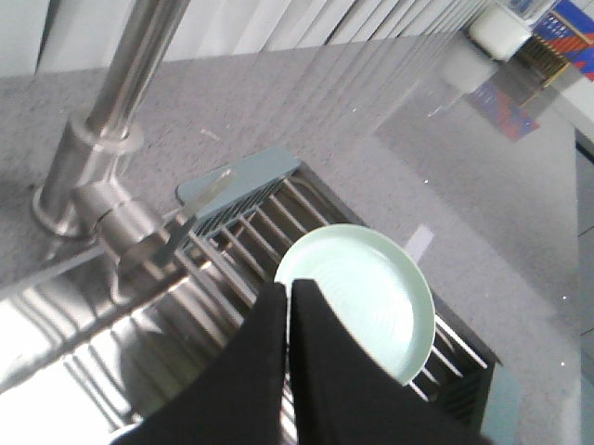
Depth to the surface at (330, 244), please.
519 mm
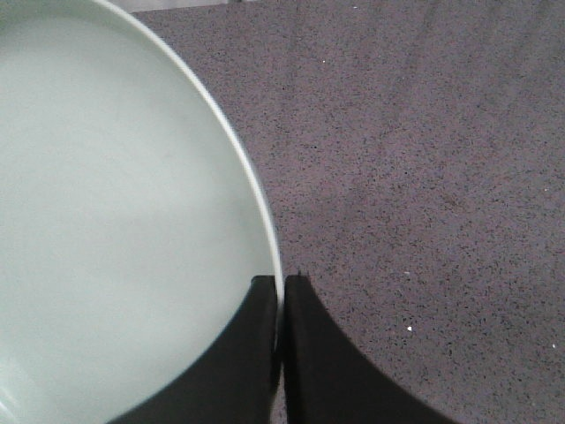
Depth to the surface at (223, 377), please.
71 mm
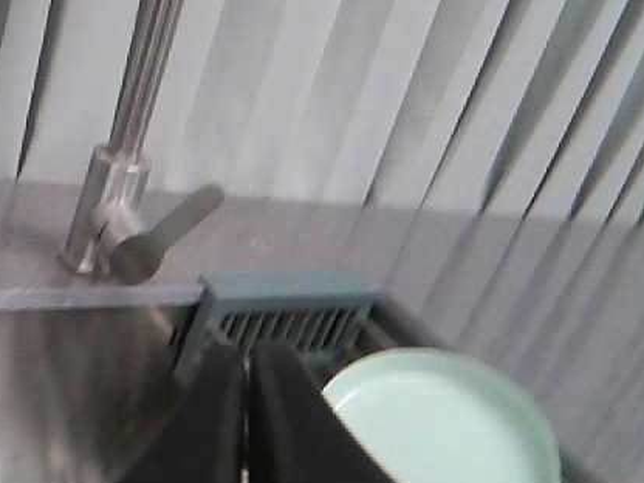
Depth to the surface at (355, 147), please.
891 mm
